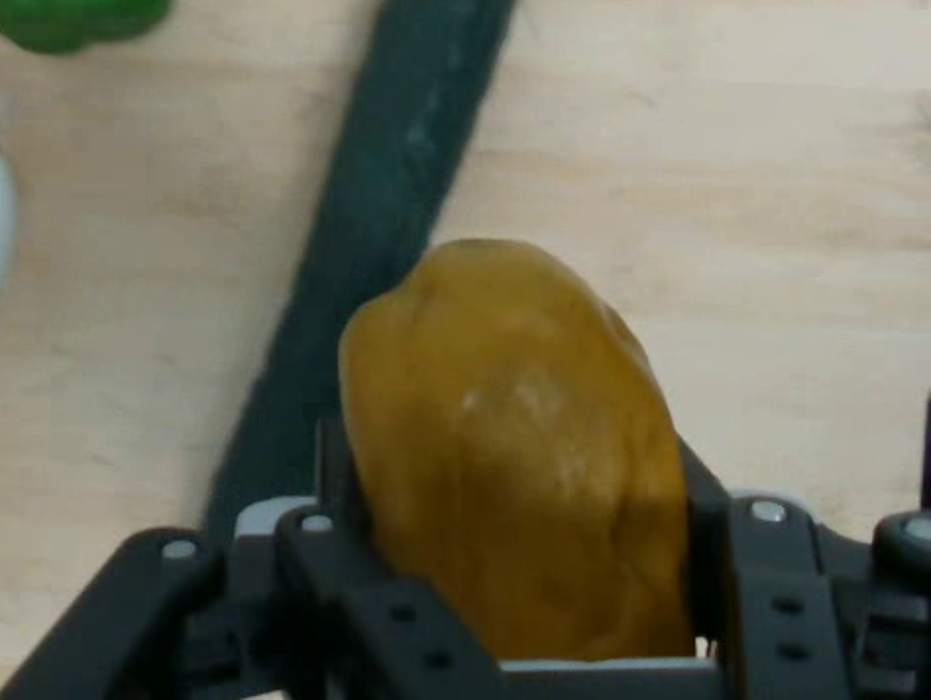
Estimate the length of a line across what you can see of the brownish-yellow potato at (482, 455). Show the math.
Actual span ≈ 4.3 cm
Edges: (359, 467), (676, 438)
Apparent span = sqrt((676 - 359)^2 + (467 - 438)^2) = 318 px
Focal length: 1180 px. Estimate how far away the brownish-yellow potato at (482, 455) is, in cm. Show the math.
Depth = focal length * actual span / apparent span = 1180 * 4.3 / 318 = 16.0 cm
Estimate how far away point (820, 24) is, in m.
0.352
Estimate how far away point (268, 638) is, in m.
0.144
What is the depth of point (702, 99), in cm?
35.5
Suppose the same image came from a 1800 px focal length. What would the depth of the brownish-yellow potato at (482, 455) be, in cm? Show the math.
Depth = focal length * actual span / apparent span = 1800 * 4.3 / 318 = 24.3 cm
